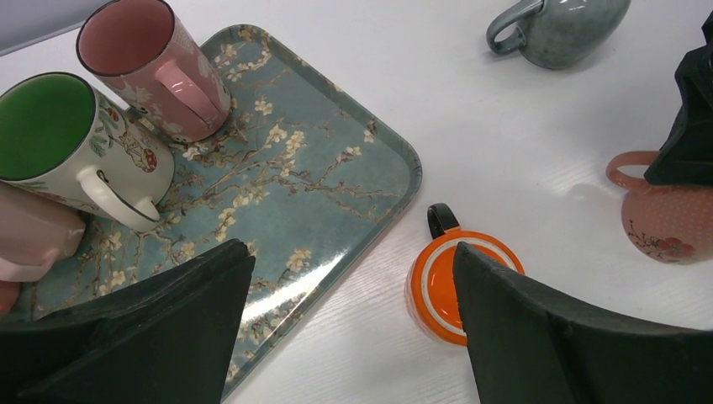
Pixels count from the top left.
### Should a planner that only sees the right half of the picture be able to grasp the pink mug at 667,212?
Yes.

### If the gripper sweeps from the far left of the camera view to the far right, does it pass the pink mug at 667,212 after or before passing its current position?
After.

